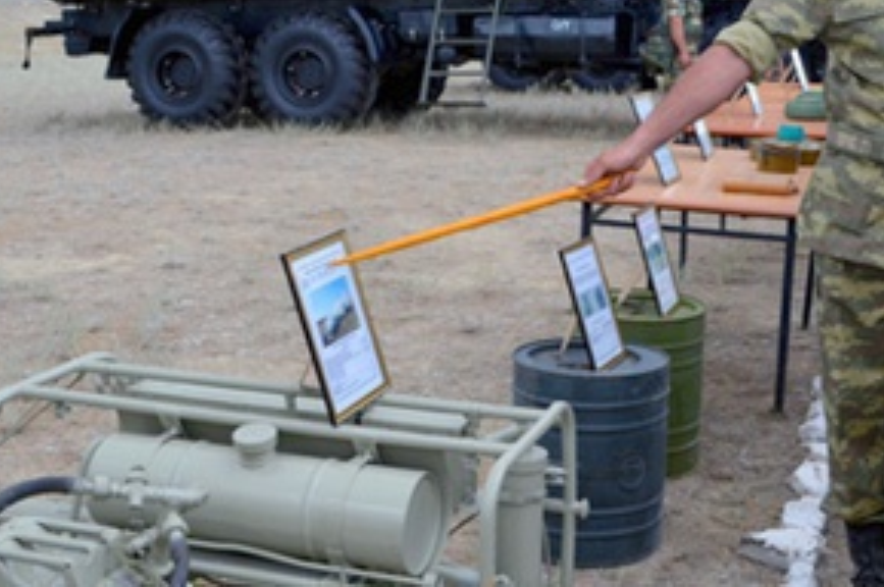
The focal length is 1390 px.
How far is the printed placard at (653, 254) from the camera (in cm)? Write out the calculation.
Opposite edges: (642, 208), (668, 313)
Actual size ≈ 27.0 cm
Size in pixels = √((668 − 642)² + (313 − 208)²) = 108 px
Depth = focal length × actual size ÷ size in pixels = 1390 × 27.0 ÷ 108 = 347.5 cm
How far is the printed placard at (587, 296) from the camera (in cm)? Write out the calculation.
Opposite edges: (575, 242), (609, 366)
Actual size ≈ 27.4 cm
Size in pixels = √((609 − 575)² + (366 − 242)²) = 129 px
Depth = focal length × actual size ÷ size in pixels = 1390 × 27.4 ÷ 129 = 295.2 cm
